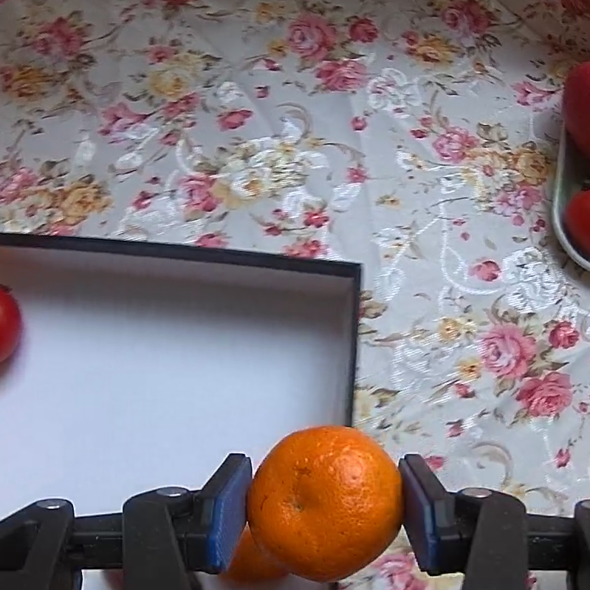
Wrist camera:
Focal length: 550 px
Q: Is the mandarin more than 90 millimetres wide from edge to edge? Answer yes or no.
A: No.
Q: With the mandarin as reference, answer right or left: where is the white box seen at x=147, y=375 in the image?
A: Left.
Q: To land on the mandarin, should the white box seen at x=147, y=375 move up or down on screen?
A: Down.
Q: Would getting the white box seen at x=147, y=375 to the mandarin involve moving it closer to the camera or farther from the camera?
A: Closer.
